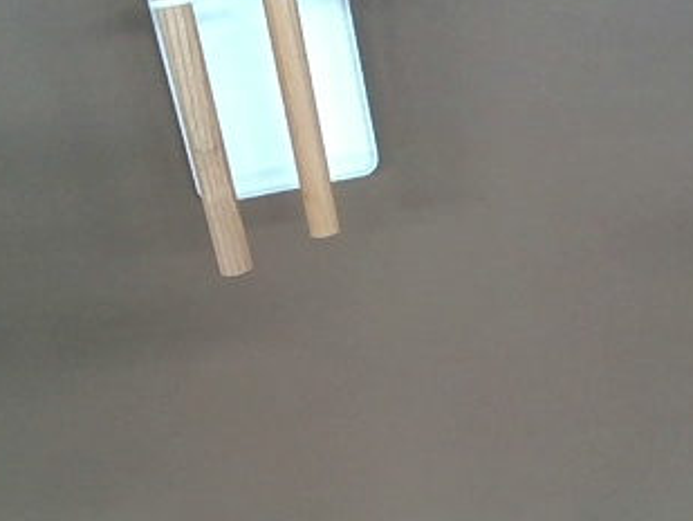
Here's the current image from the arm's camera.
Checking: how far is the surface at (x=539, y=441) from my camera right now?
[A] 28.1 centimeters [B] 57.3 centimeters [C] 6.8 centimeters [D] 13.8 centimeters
B
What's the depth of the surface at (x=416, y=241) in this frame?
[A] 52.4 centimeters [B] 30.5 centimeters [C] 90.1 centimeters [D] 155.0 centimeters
A
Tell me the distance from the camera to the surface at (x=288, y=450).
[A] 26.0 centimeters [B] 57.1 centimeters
B
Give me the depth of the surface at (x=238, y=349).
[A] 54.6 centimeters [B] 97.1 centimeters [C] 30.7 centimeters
A
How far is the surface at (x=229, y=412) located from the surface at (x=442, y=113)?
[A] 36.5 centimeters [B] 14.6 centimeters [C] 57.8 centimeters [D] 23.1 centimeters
D
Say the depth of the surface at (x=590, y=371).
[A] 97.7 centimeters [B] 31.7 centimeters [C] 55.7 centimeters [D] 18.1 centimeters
C
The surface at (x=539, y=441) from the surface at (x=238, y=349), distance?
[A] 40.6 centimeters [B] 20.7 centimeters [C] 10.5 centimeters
B
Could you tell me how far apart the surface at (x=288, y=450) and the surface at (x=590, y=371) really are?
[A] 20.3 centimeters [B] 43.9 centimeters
A
